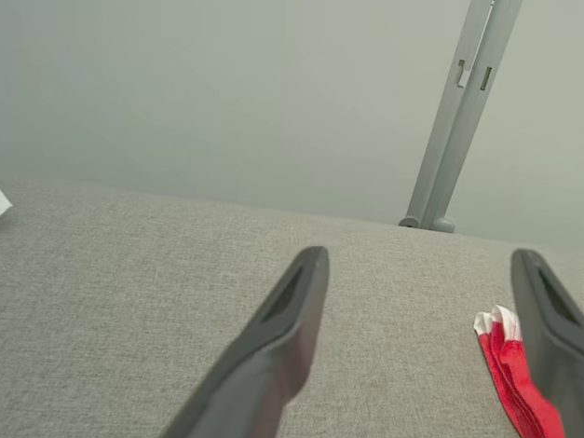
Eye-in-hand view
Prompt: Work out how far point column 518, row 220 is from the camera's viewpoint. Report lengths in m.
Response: Roughly 0.753 meters.

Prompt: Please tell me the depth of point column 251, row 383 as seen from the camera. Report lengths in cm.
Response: 7.2 centimeters or so.

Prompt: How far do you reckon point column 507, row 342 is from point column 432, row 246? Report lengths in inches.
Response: Estimated: 6.0 inches.

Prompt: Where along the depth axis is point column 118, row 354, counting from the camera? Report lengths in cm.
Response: 25.2 centimeters.

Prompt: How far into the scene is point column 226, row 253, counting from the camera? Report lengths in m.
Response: Maybe 0.347 meters.

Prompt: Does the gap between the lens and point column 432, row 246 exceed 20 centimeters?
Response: Yes.

